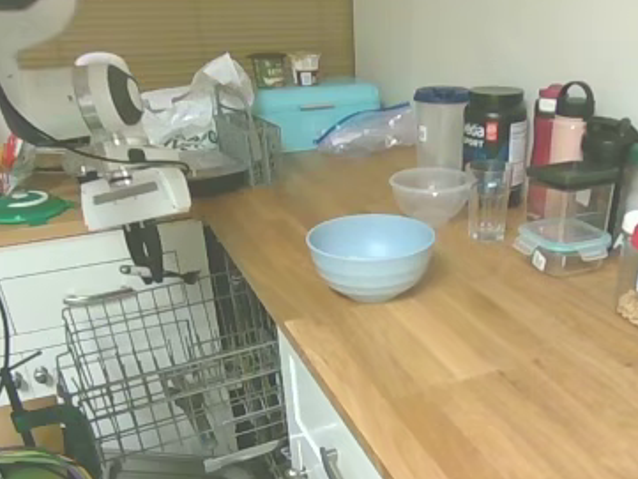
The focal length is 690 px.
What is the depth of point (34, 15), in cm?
76.0
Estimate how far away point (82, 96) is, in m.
0.956
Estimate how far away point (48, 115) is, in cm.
95.7
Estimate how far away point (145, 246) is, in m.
1.111
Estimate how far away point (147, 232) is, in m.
1.103
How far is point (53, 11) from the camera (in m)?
0.772
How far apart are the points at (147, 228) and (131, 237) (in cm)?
3.8
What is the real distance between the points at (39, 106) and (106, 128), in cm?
8.7
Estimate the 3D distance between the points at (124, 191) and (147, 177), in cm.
5.9
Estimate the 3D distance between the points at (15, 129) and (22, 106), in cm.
4.1
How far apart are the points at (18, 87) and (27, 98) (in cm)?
3.0
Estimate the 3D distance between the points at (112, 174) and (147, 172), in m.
0.071
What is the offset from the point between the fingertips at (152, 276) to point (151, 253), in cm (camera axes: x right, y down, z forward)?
0.5, -3.5, -2.1
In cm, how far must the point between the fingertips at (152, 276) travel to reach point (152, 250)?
4.6
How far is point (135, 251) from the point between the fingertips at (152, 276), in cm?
4.8
